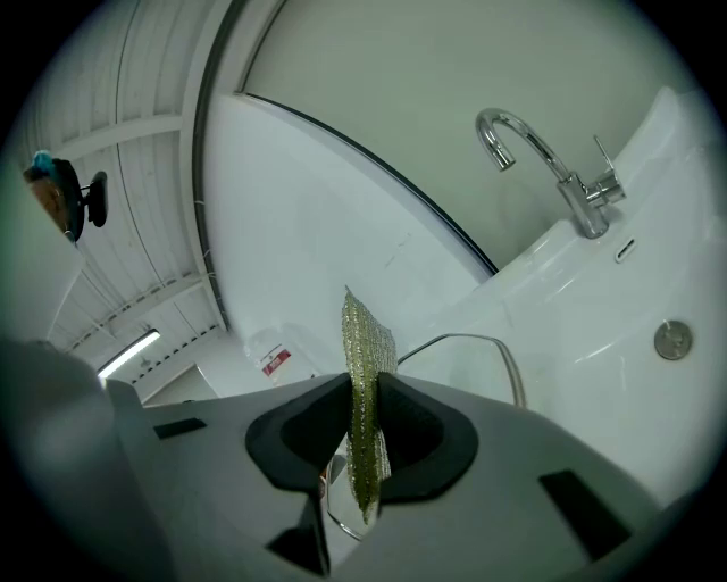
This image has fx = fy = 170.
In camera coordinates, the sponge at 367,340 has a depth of four inches.
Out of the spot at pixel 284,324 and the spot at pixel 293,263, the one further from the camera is the spot at pixel 284,324.
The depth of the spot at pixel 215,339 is one hundred seventeen inches.
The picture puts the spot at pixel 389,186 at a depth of fifteen inches.
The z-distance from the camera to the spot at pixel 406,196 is seventeen inches.
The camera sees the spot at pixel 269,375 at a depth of thirty-six inches.
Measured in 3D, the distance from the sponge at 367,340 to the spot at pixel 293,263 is twenty-seven inches.
